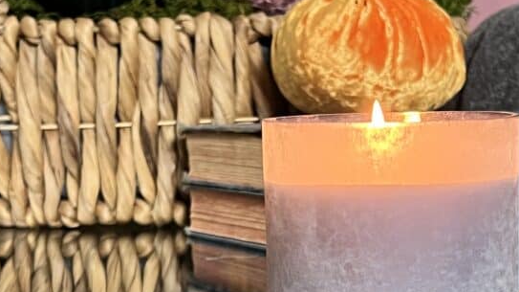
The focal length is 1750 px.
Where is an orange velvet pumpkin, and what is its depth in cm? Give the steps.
Position in the image: (367, 48)
Edge pixels: (271, 54), (461, 42)
Size in pixels = √((461 − 271)² + (54 − 42)²) = 190 px
True size ≈ 11.7 cm
Distance from the camera = focal length × true size ÷ size in pixels = 1750 × 11.7 ÷ 190 = 107.8 cm
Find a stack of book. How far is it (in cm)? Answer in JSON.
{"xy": [246, 220], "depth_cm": 108.7}
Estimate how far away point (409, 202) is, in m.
0.748
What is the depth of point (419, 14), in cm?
107.6
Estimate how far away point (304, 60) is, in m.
1.082
